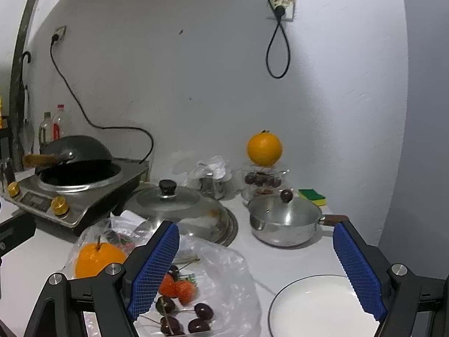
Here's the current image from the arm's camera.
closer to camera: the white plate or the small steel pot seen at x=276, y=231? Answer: Looking at the white plate and the small steel pot seen at x=276, y=231, the camera sits closer to the white plate.
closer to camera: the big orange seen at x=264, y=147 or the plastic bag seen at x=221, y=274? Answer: Looking at the big orange seen at x=264, y=147 and the plastic bag seen at x=221, y=274, the camera sits closer to the plastic bag.
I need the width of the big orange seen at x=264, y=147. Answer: The true width of the big orange seen at x=264, y=147 is 9.1 centimeters.
